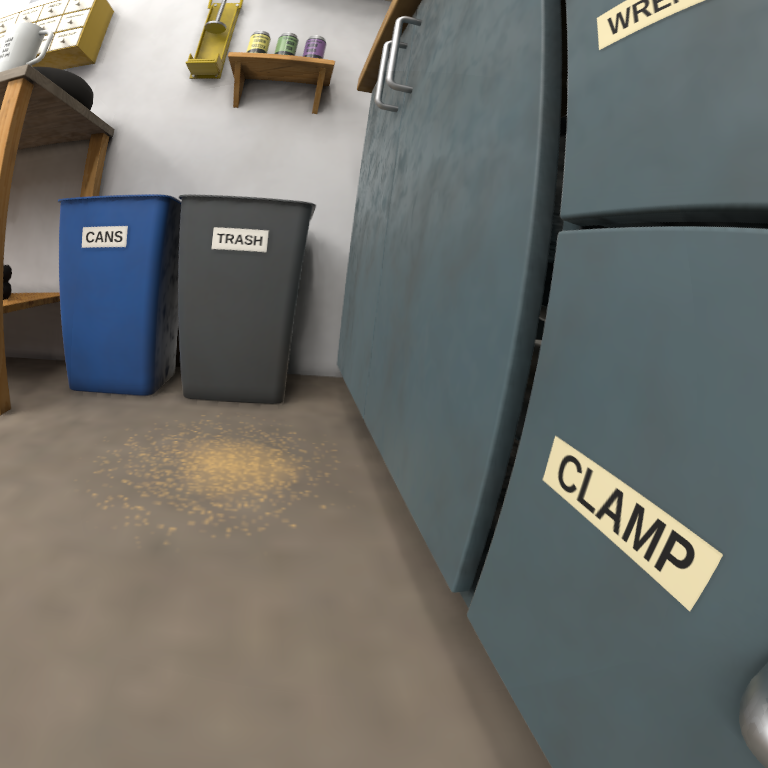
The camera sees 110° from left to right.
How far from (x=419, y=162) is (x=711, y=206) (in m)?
0.402

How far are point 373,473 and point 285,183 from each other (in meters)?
0.938

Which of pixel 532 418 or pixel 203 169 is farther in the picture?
pixel 203 169

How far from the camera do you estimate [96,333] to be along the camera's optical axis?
2.667 feet

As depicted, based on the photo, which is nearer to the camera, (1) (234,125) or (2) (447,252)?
(2) (447,252)

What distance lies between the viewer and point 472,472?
10.93 inches

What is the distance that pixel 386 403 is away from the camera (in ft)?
1.712

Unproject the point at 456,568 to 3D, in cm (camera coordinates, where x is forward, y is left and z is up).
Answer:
(28.6, -5.7, -14.4)

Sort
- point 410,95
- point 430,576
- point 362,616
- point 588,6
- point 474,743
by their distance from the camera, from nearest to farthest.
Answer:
point 588,6 < point 474,743 < point 362,616 < point 430,576 < point 410,95

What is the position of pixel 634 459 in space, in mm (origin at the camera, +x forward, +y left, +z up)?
(140, -103, -31)

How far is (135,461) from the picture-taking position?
1.953 ft

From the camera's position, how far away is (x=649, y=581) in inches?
4.73

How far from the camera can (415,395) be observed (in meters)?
0.411

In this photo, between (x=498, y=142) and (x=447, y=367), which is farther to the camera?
(x=447, y=367)

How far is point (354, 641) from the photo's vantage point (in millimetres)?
339

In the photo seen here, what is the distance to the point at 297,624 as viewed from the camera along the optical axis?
0.349 m

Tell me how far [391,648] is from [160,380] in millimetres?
918

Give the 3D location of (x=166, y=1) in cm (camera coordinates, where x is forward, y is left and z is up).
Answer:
(79.1, 77.4, 136.2)

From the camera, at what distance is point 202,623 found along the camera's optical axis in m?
0.322

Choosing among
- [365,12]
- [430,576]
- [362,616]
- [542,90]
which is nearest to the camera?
[542,90]

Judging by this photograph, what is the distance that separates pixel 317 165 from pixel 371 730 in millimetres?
1332

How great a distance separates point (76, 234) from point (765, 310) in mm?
1132

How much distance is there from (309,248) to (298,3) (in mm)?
942
